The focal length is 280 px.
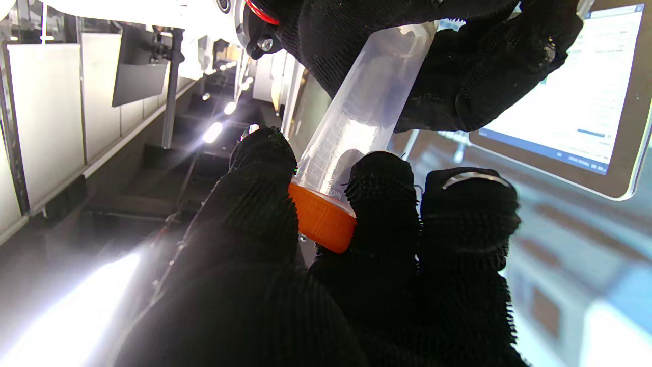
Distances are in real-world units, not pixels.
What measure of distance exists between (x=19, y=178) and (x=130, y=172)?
1.591 m

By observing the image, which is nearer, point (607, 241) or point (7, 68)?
point (607, 241)

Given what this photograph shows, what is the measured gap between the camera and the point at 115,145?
12.272 ft

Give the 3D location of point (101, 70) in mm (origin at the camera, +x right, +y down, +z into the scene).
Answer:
(-2578, -1299, 3196)

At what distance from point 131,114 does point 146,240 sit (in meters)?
1.988

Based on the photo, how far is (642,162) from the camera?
1.466 ft

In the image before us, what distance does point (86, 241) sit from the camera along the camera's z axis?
10.156 feet

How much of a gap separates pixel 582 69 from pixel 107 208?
423.5cm

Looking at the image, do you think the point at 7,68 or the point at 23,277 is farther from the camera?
the point at 23,277

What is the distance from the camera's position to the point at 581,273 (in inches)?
19.88

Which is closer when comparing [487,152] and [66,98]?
[487,152]

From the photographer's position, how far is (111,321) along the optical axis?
7.297 ft

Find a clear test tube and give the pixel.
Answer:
[367,106]

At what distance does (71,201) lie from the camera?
10.060ft

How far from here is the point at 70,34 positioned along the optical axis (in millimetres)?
2697

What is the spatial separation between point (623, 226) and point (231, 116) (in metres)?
5.060

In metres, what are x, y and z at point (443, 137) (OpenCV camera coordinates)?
(0.383, -0.144, 0.884)

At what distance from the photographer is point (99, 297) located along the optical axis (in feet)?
7.063
